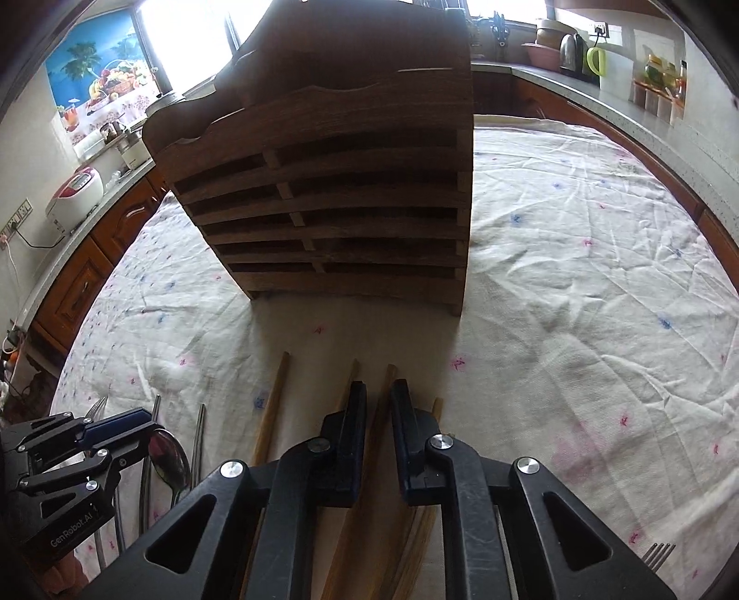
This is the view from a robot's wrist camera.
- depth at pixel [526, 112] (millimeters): 662
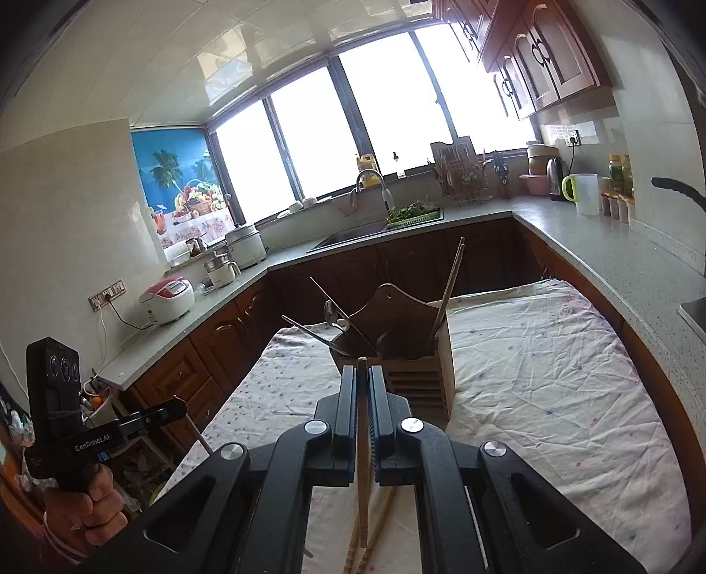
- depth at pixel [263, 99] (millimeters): 1758
